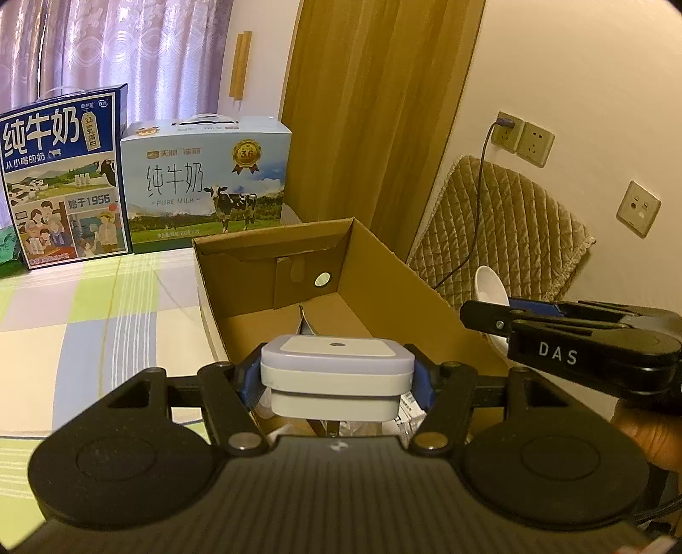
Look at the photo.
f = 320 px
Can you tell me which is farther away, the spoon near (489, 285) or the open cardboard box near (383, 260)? the open cardboard box
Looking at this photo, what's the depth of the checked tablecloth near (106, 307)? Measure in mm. about 365 millimetres
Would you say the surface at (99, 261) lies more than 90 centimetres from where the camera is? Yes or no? no
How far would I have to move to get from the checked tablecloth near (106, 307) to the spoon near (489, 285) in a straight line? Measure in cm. about 46.9 centimetres
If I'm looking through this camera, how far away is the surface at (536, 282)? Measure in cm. about 59.9 centimetres
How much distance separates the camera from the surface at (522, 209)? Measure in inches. about 24.7 inches
